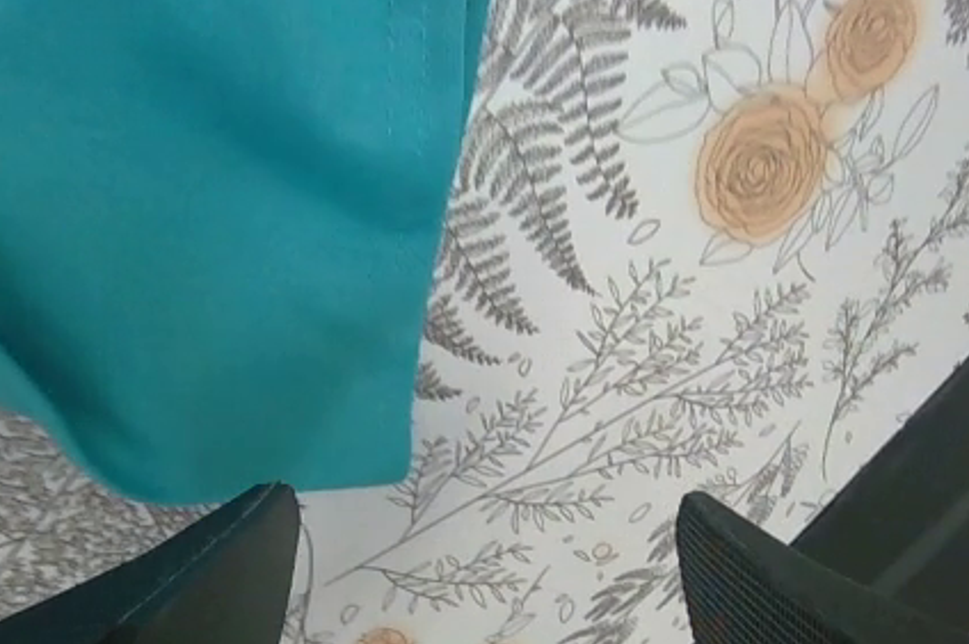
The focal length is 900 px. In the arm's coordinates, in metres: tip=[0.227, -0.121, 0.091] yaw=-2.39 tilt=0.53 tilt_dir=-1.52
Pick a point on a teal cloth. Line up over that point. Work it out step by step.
Teal cloth: at (122, 106)
Going straight down, the gripper lands at: (372, 341)
Error right in the picture ≈ -0.046 m
Error up in the picture ≈ 0.056 m
Picture right, in the arm's axes = (cos(yaw), sin(yaw)) = (cos(-2.39), sin(-2.39)) = (-0.731, -0.683)
Picture up, in the arm's axes = (-sin(yaw), cos(yaw)) = (0.683, -0.731)
Move = error right × picture right + error up × picture up = -0.046 × (-0.731, -0.683) + 0.056 × (0.683, -0.731) = (0.072, -0.010) m
New position = tip + move = (0.227, -0.121) + (0.072, -0.010) = (0.299, -0.131) m
Distance to move = √(0.072² + (-0.010)²) = 0.073 m
Already lined up (within 0.02 m)? 0.073 ≥ 0.02, so no
